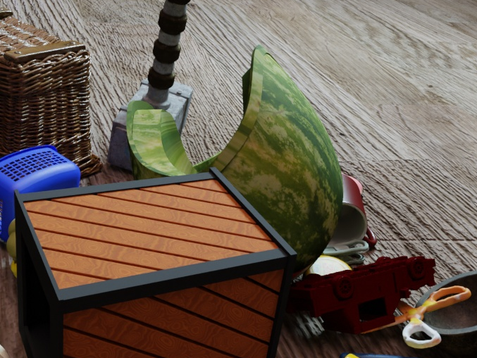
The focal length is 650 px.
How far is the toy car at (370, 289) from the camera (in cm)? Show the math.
Edge pixels: (287, 311), (434, 276)
Physical span parallel to the image plane ≈ 16.2 cm
Apparent span = √((434 − 287)² + (311 − 276)²) = 151 px
Distance from the camera = focal length × physical span ÷ apparent span = 650 × 16.2 ÷ 151 = 69.7 cm
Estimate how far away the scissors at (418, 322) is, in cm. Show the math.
Edge pixels: (362, 333), (471, 292)
Physical span parallel to the image plane ≈ 12.4 cm
Apparent span = √((471 − 362)² + (333 − 292)²) = 116 px
Distance from the camera = focal length × physical span ÷ apparent span = 650 × 12.4 ÷ 116 = 69.5 cm
